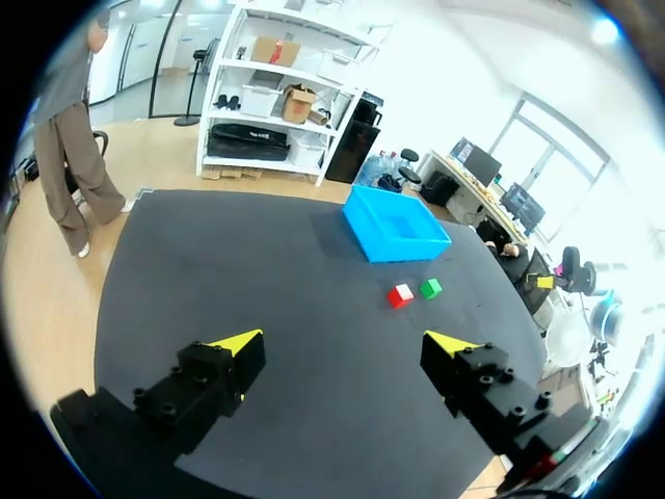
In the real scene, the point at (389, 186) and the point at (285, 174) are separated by one hundred two centimetres, point to point.
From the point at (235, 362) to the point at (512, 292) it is ninety-four centimetres.
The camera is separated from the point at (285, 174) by one hundred eighty-nine centimetres.
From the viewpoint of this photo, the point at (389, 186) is two hundred ten centimetres away.
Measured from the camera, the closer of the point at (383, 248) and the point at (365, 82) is the point at (383, 248).
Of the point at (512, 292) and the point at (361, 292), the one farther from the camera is the point at (512, 292).
